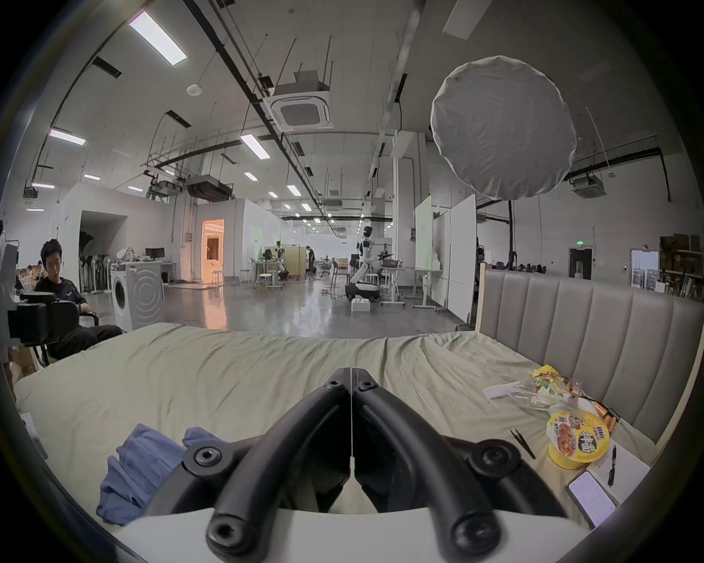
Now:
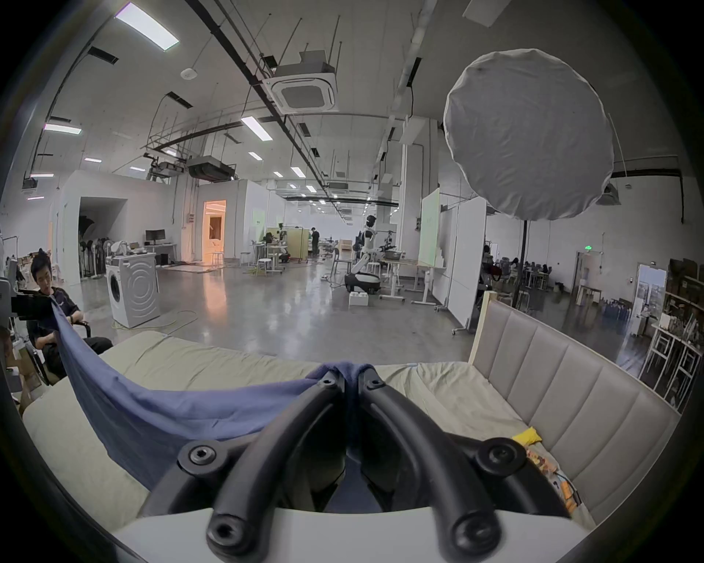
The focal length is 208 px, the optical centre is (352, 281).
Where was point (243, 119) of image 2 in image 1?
[242, 137]
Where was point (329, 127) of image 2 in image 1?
[322, 146]
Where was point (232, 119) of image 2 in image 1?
[230, 138]
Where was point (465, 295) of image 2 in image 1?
[463, 292]
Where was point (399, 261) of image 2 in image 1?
[396, 268]
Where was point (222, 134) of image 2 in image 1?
[219, 154]
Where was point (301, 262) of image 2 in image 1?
[300, 279]
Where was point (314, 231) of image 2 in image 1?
[309, 250]
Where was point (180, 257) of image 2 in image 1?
[179, 276]
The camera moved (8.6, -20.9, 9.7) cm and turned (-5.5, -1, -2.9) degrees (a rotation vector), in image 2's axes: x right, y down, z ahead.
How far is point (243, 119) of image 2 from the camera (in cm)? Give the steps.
In image 1: (242, 137)
Lens distortion: too large to triangulate
Estimated depth ≈ 289.2 cm
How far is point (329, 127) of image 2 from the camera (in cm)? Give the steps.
In image 1: (322, 146)
Lens distortion: too large to triangulate
Estimated depth ≈ 562.2 cm
